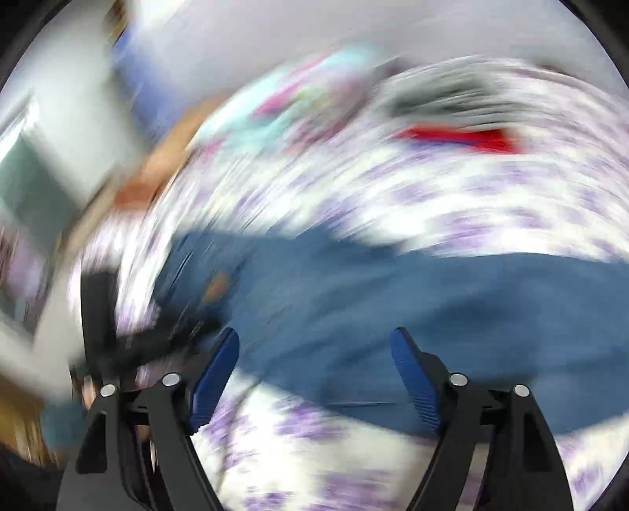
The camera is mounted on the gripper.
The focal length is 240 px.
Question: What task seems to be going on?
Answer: Handling or folding laundry

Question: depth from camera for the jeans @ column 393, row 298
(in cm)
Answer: The camera is separated from the jeans @ column 393, row 298 by 21.1 centimetres.

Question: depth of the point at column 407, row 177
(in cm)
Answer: Relative to the camera, the point at column 407, row 177 sits at a depth of 30.4 centimetres.

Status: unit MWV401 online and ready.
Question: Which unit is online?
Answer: MWV401

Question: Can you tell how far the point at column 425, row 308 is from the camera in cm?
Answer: Looking through the camera, the point at column 425, row 308 is about 19.4 centimetres away.

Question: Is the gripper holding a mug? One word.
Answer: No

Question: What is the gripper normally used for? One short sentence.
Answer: It is used to grasp and move objects.

